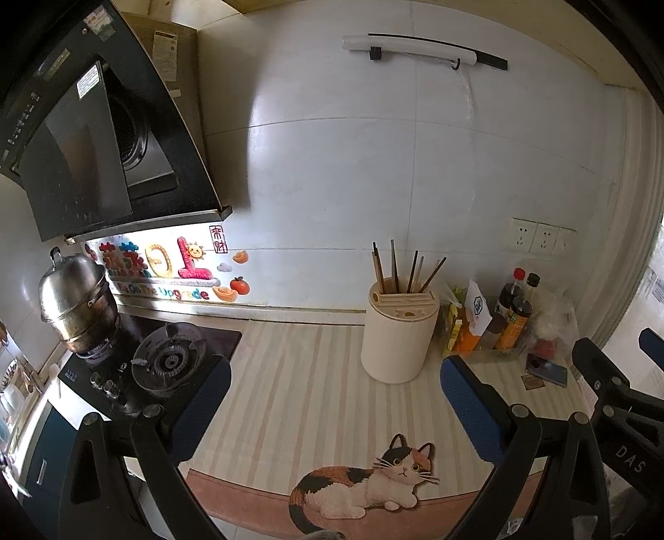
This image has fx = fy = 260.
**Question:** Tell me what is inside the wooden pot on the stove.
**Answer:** The pot on the stove is shiny metal, not wooden, and its lid hides whatever is inside.

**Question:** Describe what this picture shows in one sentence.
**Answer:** A wide-angle view of a kitchen shows a gas stove with a metal pot under a black range hood, next to a striped counter holding a utensil holder, some bottles and packets, and a cat picture at its front edge, with dark gripper parts at the bottom and right of the view.

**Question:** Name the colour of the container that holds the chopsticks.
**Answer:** Cream or off-white

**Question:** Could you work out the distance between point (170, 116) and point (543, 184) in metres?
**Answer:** 0.766

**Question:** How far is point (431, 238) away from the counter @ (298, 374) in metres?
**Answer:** 0.421

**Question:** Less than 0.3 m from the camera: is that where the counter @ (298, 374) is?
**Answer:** nope

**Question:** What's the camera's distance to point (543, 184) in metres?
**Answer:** 0.422

